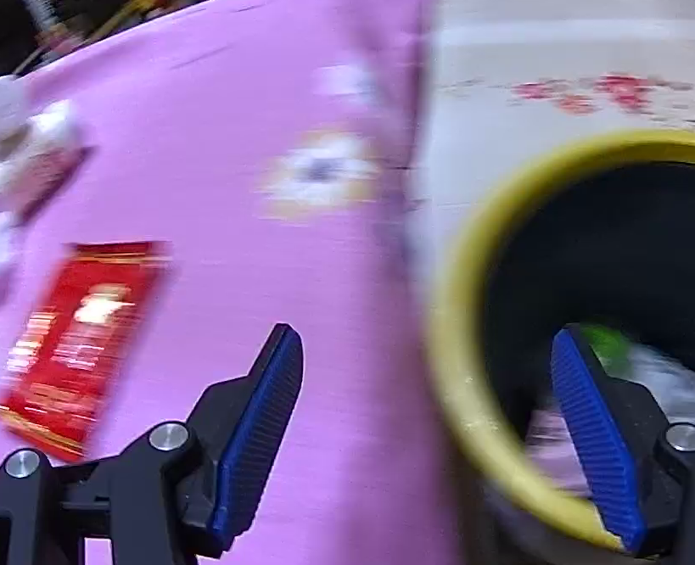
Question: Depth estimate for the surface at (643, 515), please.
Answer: 6.2 cm.

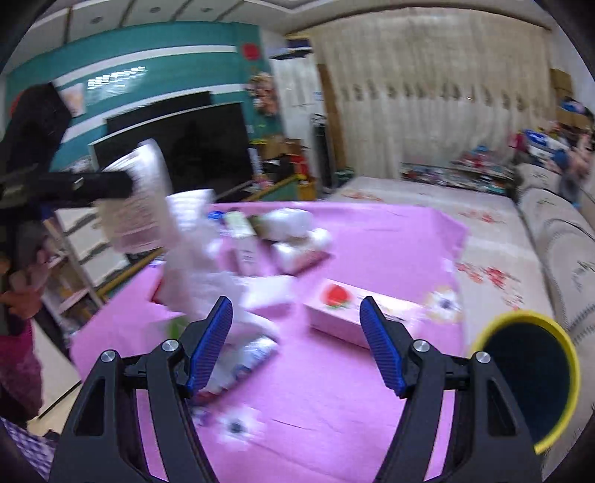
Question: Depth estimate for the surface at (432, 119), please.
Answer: 202.6 cm.

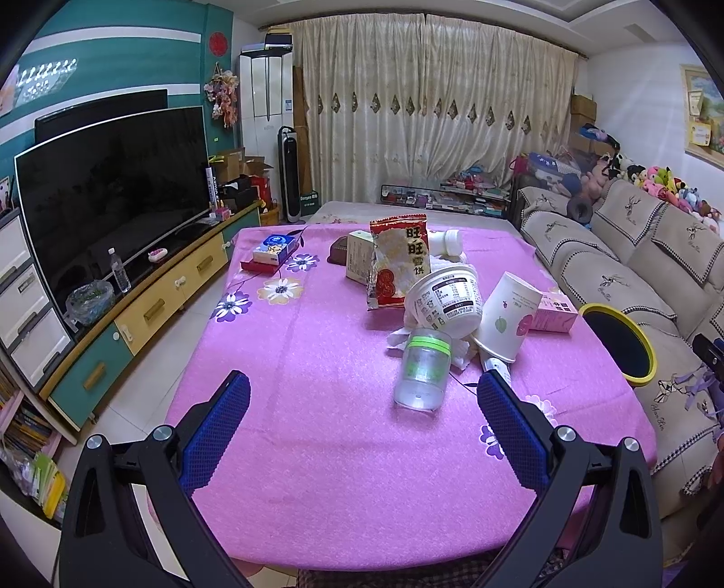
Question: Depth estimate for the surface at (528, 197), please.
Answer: 192.0 cm.

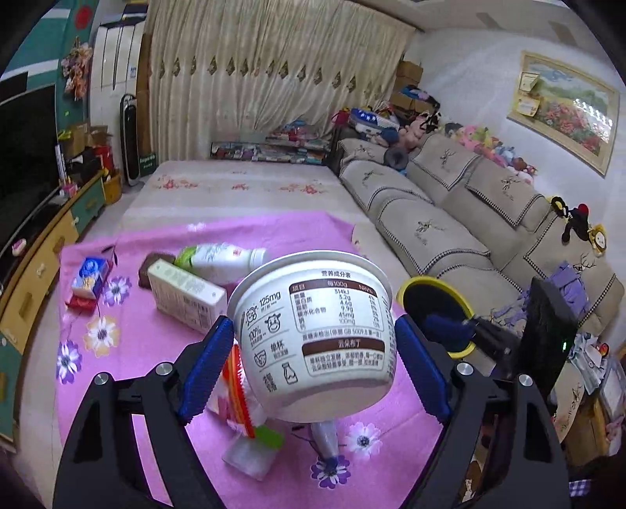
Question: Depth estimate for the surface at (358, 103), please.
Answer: 246.6 cm.

